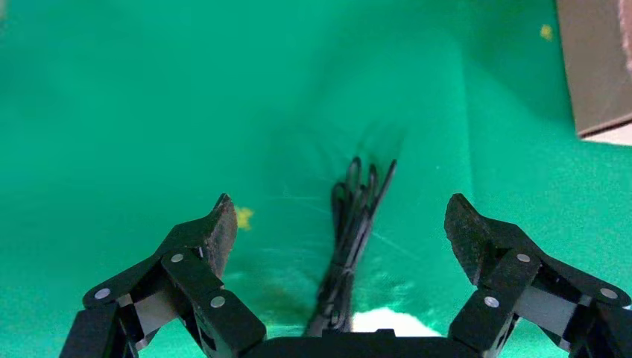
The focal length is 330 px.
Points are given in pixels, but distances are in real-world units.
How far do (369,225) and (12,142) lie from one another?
0.22 m

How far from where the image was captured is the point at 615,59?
22.0 centimetres

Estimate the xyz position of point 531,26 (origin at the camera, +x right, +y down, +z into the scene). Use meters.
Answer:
(0.178, -0.130, 0.268)

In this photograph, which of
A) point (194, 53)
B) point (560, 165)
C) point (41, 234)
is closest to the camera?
point (41, 234)

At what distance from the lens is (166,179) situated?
0.650 ft

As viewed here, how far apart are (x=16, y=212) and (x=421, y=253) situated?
0.805 ft

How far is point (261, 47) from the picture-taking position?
8.75 inches

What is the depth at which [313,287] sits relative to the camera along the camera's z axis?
0.20 metres

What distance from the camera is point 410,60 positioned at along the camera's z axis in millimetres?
242

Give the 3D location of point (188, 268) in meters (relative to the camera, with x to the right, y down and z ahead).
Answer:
(-0.038, 0.025, 0.095)

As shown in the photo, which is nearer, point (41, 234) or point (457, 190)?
point (41, 234)

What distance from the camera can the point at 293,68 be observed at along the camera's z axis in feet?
0.74

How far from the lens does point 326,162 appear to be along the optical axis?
21.8 centimetres

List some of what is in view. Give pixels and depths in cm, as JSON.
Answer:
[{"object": "box", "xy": [596, 66], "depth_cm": 23.4}]

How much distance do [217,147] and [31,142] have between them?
10.4 cm

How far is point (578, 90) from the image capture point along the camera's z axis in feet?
0.82

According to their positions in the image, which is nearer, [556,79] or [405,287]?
[405,287]

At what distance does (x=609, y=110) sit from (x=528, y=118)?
4.8 centimetres
